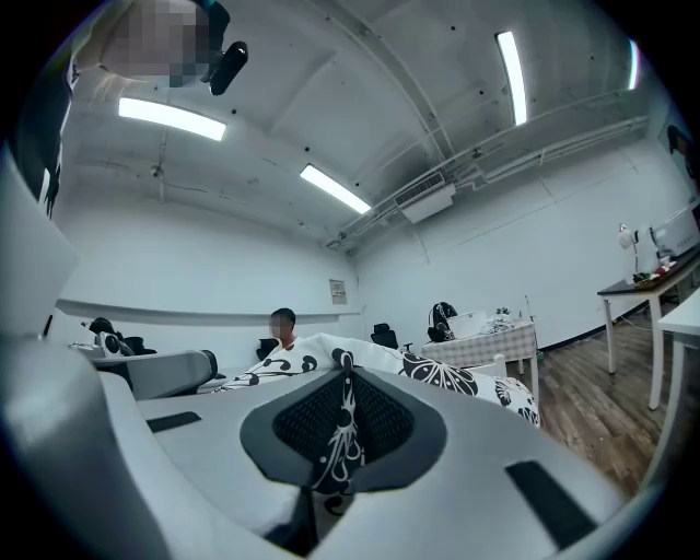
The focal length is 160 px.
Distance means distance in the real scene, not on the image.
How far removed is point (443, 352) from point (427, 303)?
1826mm

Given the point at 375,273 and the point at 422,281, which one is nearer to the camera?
the point at 422,281

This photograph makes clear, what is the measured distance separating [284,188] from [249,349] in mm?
2525

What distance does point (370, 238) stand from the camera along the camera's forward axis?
4036 millimetres

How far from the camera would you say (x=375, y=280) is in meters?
3.86

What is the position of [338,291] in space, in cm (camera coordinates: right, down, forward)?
(-24.3, 20.1, 360.0)

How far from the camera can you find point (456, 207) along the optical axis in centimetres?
270.4

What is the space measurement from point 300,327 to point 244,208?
2202mm

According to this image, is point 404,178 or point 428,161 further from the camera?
point 404,178

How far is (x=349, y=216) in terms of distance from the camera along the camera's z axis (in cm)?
334.0

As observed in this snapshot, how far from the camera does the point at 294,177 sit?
2.24 meters

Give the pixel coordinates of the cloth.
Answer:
[341, 438]

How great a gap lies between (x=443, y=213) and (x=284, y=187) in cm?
298.6

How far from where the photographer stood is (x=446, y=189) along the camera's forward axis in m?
2.27

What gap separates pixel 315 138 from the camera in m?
1.78

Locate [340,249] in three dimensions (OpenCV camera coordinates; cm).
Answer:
(-22.2, -82.1, 407.7)

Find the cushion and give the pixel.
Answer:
(448, 374)

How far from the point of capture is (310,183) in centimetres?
240.7
